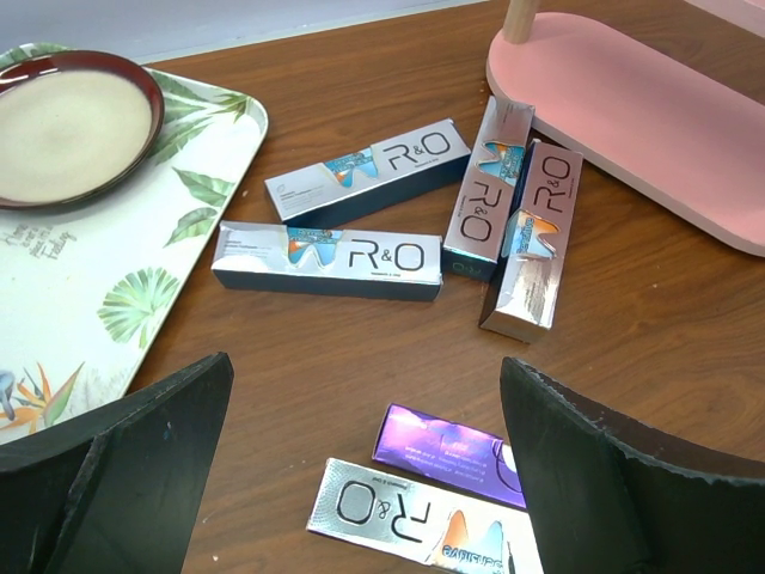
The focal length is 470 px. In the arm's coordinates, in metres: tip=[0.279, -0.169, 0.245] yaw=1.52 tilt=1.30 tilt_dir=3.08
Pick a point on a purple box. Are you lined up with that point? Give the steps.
Purple box: at (448, 451)
Spot straight below the gripper: (369, 457)
Error right in the image: about 0.054 m
Error up in the image: about -0.001 m
Image right, in the arm's axes = (cos(yaw), sin(yaw)) = (cos(1.52), sin(1.52)) = (0.051, 0.999)
Image up, in the arm's axes = (-sin(yaw), cos(yaw)) = (-0.999, 0.051)
Move = error right * image right + error up * image up = 0.054 * (0.051, 0.999) + (-0.001) * (-0.999, 0.051) = (0.004, 0.054) m
New position = tip + move = (0.279, -0.169) + (0.004, 0.054) = (0.283, -0.115) m
Distance to move = sqrt(0.004^2 + 0.054^2) = 0.054 m
Lined up (within 0.02 m)? 0.054 >= 0.02, so no
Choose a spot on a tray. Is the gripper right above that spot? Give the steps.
Tray: at (120, 275)
Spot straight below the gripper: (369, 457)
Error right in the image: about -0.218 m
Error up in the image: about 0.146 m
Image right, in the arm's axes = (cos(yaw), sin(yaw)) = (cos(1.52), sin(1.52)) = (0.051, 0.999)
Image up, in the arm's axes = (-sin(yaw), cos(yaw)) = (-0.999, 0.051)
Move = error right * image right + error up * image up = -0.218 * (0.051, 0.999) + 0.146 * (-0.999, 0.051) = (-0.157, -0.210) m
New position = tip + move = (0.279, -0.169) + (-0.157, -0.210) = (0.122, -0.379) m
Distance to move = sqrt((-0.157)^2 + (-0.210)^2) = 0.262 m
Lined up (within 0.02 m)? 0.262 >= 0.02, so no
